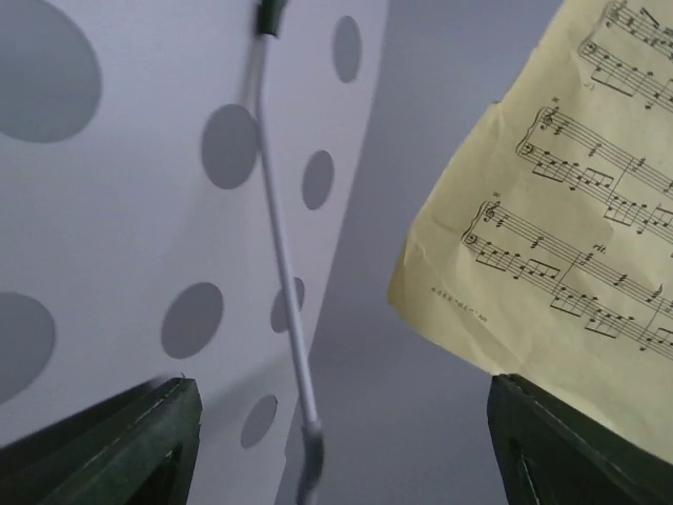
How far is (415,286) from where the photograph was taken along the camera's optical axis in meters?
0.20

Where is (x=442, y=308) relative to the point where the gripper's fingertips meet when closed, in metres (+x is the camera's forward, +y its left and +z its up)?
(0.101, -0.048, 0.008)

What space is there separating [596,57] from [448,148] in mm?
71

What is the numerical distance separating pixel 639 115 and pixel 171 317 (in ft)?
0.67

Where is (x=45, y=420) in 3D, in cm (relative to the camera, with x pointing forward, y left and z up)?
(7.2, 5.2, -3.0)

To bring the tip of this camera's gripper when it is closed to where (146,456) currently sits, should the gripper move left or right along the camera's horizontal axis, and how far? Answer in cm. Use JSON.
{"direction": "left", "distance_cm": 3.4}

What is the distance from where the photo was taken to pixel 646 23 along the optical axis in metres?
0.17

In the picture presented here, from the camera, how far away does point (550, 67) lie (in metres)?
0.17

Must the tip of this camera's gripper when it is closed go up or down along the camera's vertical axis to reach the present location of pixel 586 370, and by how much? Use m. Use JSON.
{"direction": "down", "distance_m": 0.022}

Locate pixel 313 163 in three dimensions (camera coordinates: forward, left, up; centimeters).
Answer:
(13.1, 0.8, 2.9)

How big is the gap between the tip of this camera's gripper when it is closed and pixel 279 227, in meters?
0.05

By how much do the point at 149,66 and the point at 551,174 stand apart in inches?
6.69

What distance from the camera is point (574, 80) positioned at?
6.86 inches

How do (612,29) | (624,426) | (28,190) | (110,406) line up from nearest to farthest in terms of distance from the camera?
(28,190)
(110,406)
(612,29)
(624,426)

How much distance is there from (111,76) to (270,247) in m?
0.06

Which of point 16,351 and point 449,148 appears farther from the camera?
point 449,148

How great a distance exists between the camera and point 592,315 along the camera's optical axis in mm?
192

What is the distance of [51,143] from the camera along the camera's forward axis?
6.3 centimetres

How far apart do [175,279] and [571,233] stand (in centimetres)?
17.4

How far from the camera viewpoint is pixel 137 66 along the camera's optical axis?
72 mm

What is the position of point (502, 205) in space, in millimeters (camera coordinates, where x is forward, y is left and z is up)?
(188, -75, 22)

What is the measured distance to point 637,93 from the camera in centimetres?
17.5

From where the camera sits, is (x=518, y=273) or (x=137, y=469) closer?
(x=137, y=469)

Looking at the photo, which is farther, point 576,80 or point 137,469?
point 576,80

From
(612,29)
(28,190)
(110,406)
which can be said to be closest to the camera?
(28,190)

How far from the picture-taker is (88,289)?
7.3 cm

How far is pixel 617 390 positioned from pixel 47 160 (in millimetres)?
234
